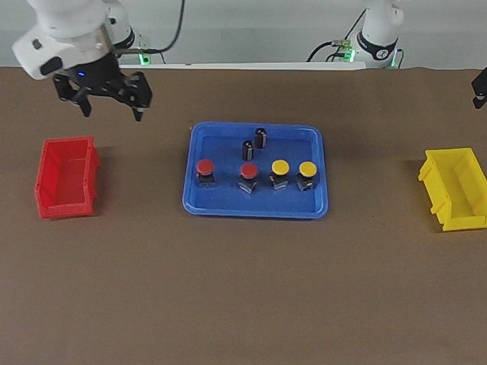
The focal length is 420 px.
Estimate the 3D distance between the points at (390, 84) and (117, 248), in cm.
85.9
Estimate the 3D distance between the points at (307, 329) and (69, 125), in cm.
77.4
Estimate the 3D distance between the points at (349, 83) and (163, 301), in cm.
77.7
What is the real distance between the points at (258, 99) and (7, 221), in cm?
69.0
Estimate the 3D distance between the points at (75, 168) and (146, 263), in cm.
31.2
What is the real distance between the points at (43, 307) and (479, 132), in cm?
112.6
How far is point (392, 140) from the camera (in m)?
1.093
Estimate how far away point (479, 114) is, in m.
1.157
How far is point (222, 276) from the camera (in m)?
0.881
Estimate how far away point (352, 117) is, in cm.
114.1
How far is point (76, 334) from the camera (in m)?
0.810
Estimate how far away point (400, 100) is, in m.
1.174
